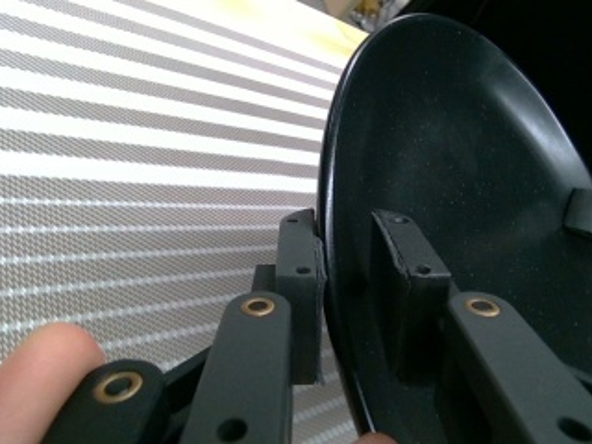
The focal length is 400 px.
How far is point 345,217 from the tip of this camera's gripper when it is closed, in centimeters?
0.8

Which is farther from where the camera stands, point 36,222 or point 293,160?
point 293,160

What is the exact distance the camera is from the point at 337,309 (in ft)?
0.291

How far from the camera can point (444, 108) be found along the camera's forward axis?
7.33 inches

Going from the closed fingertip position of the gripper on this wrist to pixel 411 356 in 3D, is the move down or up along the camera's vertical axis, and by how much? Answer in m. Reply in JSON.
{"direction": "down", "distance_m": 0.020}

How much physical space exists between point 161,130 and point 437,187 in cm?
14.7

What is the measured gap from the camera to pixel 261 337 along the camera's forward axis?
0.063m

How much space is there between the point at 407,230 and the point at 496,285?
104 mm

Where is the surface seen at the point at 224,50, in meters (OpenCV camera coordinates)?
(-0.049, -0.119, 0.279)

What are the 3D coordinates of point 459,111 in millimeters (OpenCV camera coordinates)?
(79, -53, 191)

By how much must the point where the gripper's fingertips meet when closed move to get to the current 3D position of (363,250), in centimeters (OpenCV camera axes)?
(0.6, 0.2, 0.6)

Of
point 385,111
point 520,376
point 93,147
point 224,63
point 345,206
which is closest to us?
point 520,376

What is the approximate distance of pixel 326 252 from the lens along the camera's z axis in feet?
0.302

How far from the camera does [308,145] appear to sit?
0.291 m

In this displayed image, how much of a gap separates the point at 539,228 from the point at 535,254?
0.015m

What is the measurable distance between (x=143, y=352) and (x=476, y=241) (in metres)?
0.151

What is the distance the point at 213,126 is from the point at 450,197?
0.144 m

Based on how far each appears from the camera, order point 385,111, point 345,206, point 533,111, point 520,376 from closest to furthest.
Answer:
point 520,376
point 345,206
point 385,111
point 533,111

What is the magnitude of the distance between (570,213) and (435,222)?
3.54 inches

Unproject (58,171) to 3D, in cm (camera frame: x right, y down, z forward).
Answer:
(-10.4, -2.2, 17.8)

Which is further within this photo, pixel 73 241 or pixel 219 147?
pixel 219 147

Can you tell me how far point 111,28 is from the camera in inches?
8.99

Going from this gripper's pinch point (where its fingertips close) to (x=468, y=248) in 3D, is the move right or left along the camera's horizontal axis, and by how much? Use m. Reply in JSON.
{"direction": "right", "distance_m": 0.061}

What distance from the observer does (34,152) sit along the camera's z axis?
0.175 metres

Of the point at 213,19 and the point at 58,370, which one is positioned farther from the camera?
the point at 213,19

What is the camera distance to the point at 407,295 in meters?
0.075

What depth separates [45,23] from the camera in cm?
20.5
